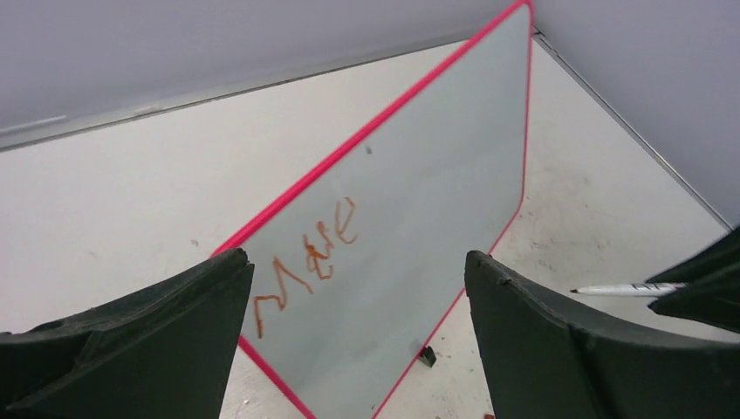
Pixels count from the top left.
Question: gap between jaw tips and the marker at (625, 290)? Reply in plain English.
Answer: Measured at the fingertips, my distance to the marker at (625, 290) is 252 mm.

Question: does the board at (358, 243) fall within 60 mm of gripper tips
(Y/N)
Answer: N

